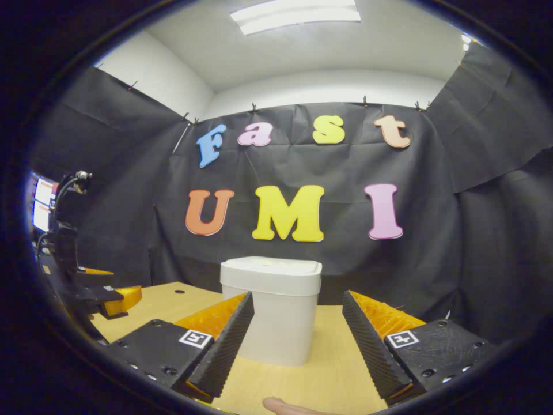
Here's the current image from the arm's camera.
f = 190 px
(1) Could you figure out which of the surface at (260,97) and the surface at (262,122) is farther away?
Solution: surface at (260,97)
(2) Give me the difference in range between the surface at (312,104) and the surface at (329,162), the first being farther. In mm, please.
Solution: 150
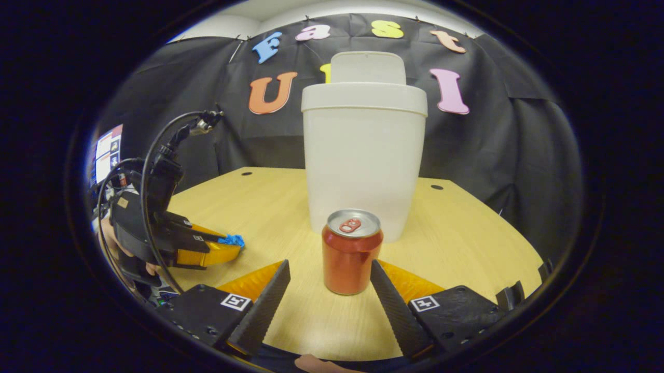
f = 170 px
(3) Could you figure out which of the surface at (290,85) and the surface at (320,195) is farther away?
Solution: surface at (290,85)
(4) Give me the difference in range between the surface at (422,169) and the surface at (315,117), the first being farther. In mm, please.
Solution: 469
